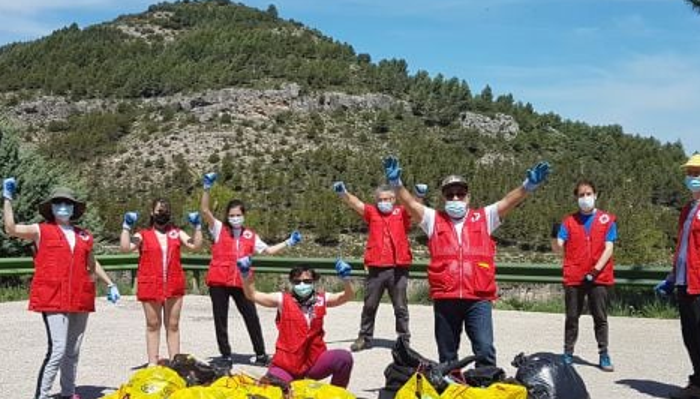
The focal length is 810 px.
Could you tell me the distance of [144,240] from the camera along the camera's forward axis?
8176 millimetres

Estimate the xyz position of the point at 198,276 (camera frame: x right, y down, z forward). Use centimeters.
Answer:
(-329, 168, 1763)

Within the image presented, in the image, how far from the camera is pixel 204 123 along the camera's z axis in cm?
7615

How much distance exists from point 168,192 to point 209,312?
147 ft

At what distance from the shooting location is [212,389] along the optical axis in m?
5.44

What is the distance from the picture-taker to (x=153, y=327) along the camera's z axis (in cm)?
826

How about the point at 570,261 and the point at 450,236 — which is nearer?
the point at 450,236

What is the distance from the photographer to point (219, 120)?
76462 mm

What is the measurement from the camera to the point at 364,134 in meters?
76.1

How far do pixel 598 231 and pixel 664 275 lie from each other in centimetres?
476

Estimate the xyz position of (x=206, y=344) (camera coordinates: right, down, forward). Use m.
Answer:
(-1.86, 1.87, 10.46)

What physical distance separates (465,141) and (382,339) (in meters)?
68.2

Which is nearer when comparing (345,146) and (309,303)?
(309,303)

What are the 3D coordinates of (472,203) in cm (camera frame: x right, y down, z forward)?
(787, 24, 5191)

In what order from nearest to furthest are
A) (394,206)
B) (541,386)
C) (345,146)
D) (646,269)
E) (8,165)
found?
1. (541,386)
2. (394,206)
3. (646,269)
4. (8,165)
5. (345,146)

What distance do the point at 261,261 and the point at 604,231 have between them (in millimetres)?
9352

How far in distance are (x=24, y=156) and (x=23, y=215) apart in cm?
156

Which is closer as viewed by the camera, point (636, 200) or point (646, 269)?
point (646, 269)

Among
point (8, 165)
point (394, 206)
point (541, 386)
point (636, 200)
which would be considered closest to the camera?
point (541, 386)

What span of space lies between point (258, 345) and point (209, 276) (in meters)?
0.98

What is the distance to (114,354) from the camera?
9739mm

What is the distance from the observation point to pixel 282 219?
47804 mm

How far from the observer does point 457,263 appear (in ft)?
21.1
